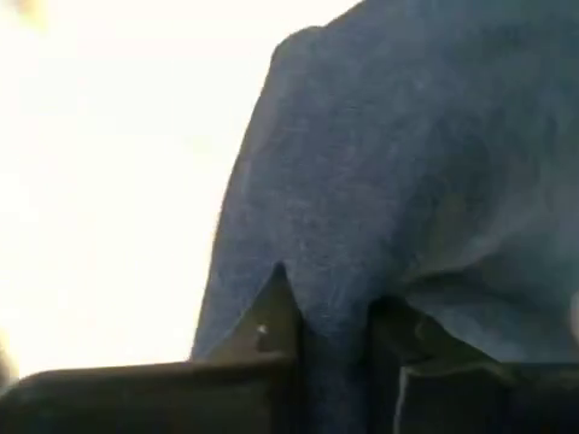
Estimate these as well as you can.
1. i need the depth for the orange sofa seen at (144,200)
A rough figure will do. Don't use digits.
orange sofa not visible
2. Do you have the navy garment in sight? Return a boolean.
true
